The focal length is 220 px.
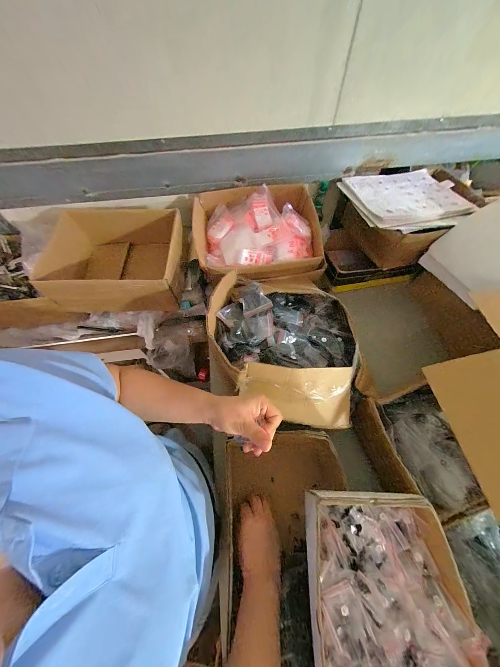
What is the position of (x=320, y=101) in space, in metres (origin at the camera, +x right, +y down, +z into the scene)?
(0.170, -0.561, 0.542)

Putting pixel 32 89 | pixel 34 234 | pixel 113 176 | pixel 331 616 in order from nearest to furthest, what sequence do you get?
1. pixel 331 616
2. pixel 32 89
3. pixel 113 176
4. pixel 34 234

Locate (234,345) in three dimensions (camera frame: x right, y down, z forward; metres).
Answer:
(-0.034, 0.026, 0.477)

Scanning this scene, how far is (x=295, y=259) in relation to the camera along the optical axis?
0.595m

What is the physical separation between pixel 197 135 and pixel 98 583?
795 millimetres

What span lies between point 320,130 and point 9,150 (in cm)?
77.0

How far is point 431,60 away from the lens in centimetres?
52.4

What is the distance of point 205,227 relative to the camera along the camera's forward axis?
65.7 centimetres

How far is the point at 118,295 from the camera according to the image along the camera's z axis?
54.4cm

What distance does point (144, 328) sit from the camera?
0.673 meters

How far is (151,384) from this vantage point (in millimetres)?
387

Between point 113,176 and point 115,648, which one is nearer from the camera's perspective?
point 115,648

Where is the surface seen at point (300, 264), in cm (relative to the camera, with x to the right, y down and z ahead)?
(13.5, -18.5, 60.1)

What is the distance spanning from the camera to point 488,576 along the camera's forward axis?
358 millimetres

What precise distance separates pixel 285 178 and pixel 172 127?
1.027 ft

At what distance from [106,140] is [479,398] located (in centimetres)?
94.4

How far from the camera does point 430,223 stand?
57.9 centimetres

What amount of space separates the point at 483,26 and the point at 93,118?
84.0cm

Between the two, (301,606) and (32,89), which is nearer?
(301,606)

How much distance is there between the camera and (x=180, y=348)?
775 mm

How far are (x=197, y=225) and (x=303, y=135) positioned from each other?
0.354 meters

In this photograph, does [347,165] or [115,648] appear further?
[347,165]

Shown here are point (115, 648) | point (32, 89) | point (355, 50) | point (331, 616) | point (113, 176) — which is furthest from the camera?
point (113, 176)
